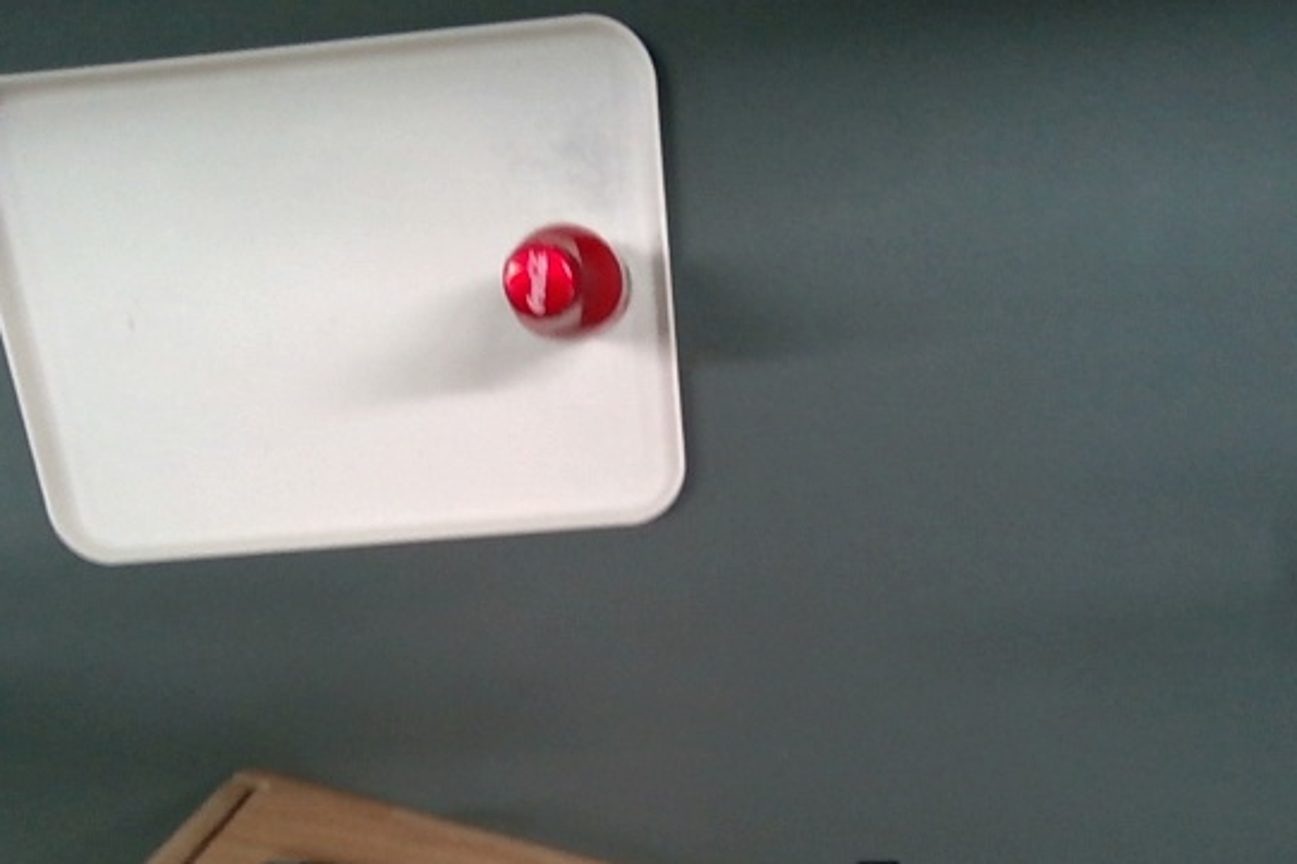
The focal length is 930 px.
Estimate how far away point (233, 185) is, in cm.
49.8
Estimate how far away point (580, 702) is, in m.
0.580
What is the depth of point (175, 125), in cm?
49.1
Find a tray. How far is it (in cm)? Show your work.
Location: (245, 250)
Edges: (298, 47), (340, 543)
Size in pixels = √((340 − 298)² + (543 − 47)²) = 498 px
Physical size ≈ 26.9 cm
Distance from the camera = focal length × physical size / size in pixels = 930 × 26.9 / 498 = 50.2 cm
